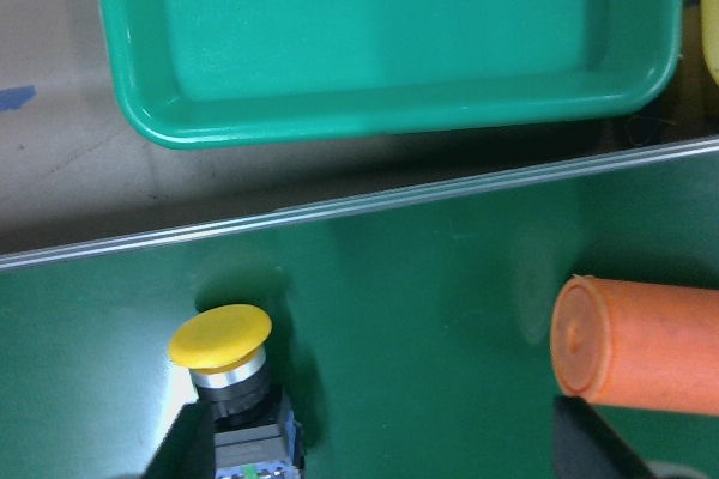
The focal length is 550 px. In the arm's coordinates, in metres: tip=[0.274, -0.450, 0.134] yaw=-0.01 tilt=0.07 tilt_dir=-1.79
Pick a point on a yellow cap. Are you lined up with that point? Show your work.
Yellow cap: at (217, 339)
Going straight down, the gripper lands at: (370, 327)
Gap right in the image ~ -0.058 m
Gap up in the image ~ 0.003 m
Image right, in the arm's axes = (cos(yaw), sin(yaw)) = (cos(-0.01), sin(-0.01)) = (1.000, -0.010)
Image up, in the arm's axes = (-sin(yaw), cos(yaw)) = (0.010, 1.000)
Move = gap right * image right + gap up * image up = -0.058 * (1.000, -0.010) + 0.003 * (0.010, 1.000) = (-0.058, 0.004) m
Goal = tip + move = (0.274, -0.450) + (-0.058, 0.004) = (0.216, -0.446) m
Length of the move = sqrt((-0.058)**2 + 0.004**2) = 0.058 m
Lined up (within 0.02 m)? 0.058 >= 0.02, so no
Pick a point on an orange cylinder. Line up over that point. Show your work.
Orange cylinder: at (635, 345)
Going straight down, the gripper lands at: (370, 327)
Gap right in the image ~ 0.091 m
Gap up in the image ~ 0.005 m (measured in the arm's xy plane; from this camera angle, the point appears below the landing spot)
Image right, in the arm's axes = (cos(yaw), sin(yaw)) = (cos(-0.01), sin(-0.01)) = (1.000, -0.010)
Image up, in the arm's axes = (-sin(yaw), cos(yaw)) = (0.010, 1.000)
Move = gap right * image right + gap up * image up = 0.091 * (1.000, -0.010) + 0.005 * (0.010, 1.000) = (0.091, 0.004) m
Goal = tip + move = (0.274, -0.450) + (0.091, 0.004) = (0.365, -0.446) m
Length of the move = sqrt(0.091**2 + 0.004**2) = 0.091 m
Lined up before the move (within 0.02 m)? 0.091 >= 0.02, so no
